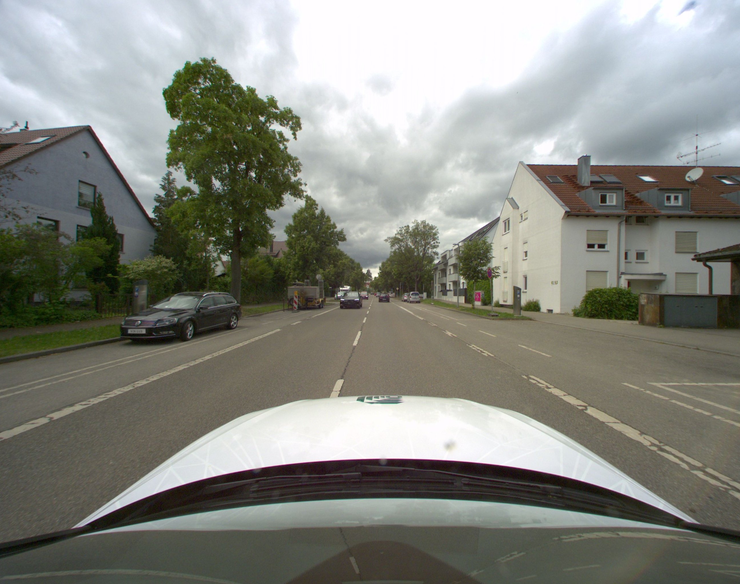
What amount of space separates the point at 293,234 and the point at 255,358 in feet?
92.7

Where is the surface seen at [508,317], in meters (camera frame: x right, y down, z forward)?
(8.01, 1.43, 15.92)

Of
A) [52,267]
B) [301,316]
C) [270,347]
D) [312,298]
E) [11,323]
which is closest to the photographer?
[270,347]

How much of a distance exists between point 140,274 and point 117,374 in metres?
14.5

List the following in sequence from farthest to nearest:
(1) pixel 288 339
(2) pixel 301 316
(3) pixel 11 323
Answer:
(2) pixel 301 316 > (3) pixel 11 323 > (1) pixel 288 339

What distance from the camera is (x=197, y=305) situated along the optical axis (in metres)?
11.5

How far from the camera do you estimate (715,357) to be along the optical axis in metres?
6.44

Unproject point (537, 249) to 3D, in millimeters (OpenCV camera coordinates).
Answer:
(12893, -3192, 21026)

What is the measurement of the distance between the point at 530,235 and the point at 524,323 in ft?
37.9

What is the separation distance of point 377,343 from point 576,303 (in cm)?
1650

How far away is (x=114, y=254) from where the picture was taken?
56.9 feet

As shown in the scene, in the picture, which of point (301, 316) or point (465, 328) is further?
point (301, 316)

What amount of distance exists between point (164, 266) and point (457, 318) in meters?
16.9

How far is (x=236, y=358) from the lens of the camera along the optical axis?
651cm

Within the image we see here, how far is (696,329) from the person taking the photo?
1032 cm

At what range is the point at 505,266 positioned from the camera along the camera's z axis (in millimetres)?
25500

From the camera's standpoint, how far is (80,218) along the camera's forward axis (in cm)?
1921

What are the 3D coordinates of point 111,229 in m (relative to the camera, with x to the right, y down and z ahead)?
(-15.82, -3.75, 17.32)

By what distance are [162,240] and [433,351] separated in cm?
2583

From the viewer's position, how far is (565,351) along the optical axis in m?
7.19

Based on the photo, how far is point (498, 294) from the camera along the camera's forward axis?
2814 centimetres

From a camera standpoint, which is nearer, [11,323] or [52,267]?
[11,323]
